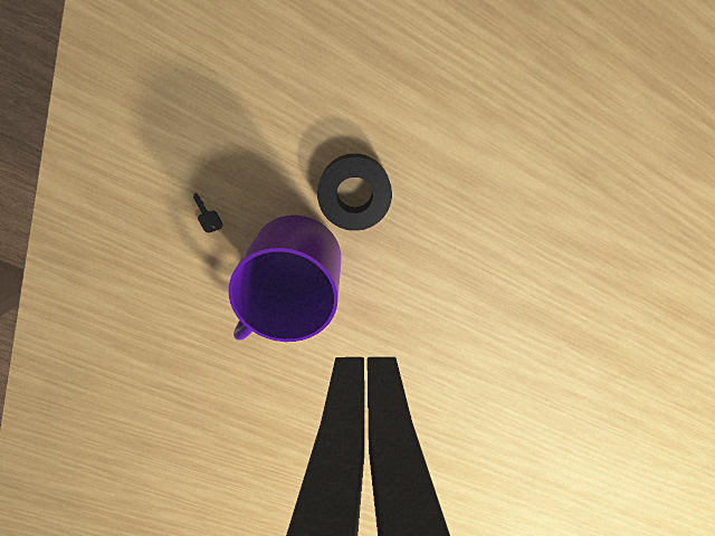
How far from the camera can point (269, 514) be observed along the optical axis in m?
0.562

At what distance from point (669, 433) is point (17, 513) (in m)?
0.929

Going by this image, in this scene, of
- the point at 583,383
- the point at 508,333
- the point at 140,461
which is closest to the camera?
the point at 508,333

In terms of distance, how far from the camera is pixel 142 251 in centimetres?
37.1

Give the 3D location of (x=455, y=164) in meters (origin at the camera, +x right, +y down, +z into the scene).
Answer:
(0.087, -0.092, 0.334)

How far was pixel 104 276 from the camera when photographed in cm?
38.3

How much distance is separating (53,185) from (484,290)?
0.425 m

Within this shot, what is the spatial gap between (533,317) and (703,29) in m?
0.276

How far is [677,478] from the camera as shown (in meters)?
0.527

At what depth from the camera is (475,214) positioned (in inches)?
13.96

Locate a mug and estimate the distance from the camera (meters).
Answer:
(287, 280), 0.381 meters

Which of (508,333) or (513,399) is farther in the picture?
(513,399)

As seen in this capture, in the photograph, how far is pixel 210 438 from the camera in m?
0.489

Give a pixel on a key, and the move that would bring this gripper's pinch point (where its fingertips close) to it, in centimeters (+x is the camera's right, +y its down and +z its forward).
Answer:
(208, 217), offset (-14.3, -8.2, 23.0)

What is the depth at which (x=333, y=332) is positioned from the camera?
0.414 m

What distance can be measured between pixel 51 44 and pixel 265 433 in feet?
4.174

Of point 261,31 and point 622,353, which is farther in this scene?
point 622,353

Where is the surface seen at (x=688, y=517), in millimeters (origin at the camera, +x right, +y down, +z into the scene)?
(501, 378, 567)

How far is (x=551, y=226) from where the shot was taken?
360 mm
